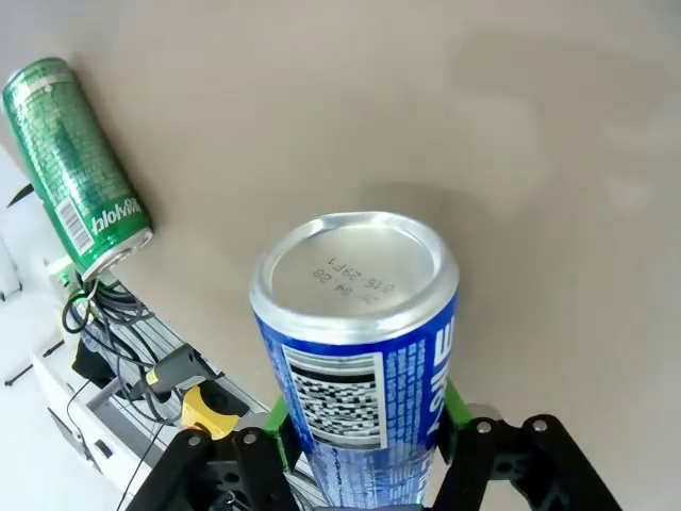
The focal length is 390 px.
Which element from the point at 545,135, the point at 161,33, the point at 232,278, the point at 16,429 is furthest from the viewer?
the point at 16,429

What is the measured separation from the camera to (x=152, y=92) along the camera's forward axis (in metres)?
0.181

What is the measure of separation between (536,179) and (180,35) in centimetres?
17.1

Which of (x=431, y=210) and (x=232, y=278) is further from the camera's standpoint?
(x=232, y=278)

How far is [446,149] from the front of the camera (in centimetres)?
13.0

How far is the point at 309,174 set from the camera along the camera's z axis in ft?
0.529

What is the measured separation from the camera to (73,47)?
196 millimetres

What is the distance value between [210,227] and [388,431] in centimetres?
15.3

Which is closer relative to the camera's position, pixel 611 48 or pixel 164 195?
pixel 611 48

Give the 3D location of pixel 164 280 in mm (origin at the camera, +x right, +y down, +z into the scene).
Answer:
(-118, 9, 253)

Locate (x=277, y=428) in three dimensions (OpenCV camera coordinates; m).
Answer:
(-0.017, 0.047, 0.106)

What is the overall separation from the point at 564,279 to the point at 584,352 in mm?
37

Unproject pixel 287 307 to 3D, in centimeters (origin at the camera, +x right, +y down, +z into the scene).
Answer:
(-1.0, 0.8, 8.0)

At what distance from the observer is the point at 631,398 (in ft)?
0.438

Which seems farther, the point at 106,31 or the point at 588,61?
the point at 106,31

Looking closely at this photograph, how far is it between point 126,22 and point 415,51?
167 mm

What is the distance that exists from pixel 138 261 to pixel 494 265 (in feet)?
0.774

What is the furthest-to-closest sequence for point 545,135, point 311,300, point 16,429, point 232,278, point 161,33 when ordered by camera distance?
point 16,429, point 232,278, point 161,33, point 545,135, point 311,300

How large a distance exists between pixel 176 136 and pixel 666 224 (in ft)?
0.741

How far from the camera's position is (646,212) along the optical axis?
0.338 feet

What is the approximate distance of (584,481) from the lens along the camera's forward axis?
69 mm

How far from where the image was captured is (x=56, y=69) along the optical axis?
180mm

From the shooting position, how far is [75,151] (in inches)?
7.39
